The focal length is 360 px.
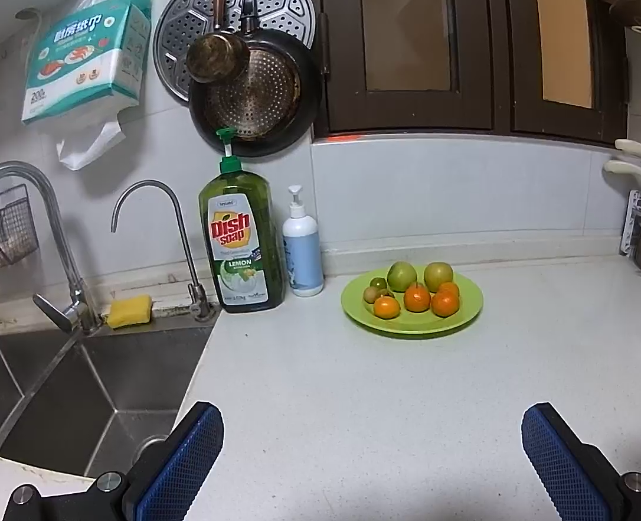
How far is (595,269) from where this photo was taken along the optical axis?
60.5cm

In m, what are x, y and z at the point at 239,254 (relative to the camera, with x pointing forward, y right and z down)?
(0.555, -0.126, -0.010)

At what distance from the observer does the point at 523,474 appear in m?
0.24

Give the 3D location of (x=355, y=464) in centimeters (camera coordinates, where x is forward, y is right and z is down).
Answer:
(29.6, 2.8, 18.7)

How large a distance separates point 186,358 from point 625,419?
0.69 meters

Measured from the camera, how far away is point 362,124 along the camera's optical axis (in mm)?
672

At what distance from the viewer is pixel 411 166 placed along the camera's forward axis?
63.3 centimetres

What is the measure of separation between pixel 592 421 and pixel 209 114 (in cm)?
69.2

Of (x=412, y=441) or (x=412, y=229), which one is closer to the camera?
(x=412, y=441)

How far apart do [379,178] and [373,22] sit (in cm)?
33.3

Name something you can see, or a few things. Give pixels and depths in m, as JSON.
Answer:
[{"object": "tall green dish-soap bottle", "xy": [244, 244], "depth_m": 0.550}, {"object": "round lime-green plastic plate", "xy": [412, 324], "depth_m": 0.494}]

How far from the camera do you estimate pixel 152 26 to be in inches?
20.88

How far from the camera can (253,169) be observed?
2.090ft

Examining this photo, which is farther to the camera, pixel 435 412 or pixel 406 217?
pixel 406 217

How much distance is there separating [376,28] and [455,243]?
1.539ft

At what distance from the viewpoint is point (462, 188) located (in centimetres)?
64.5

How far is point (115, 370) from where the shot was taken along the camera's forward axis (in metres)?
0.64
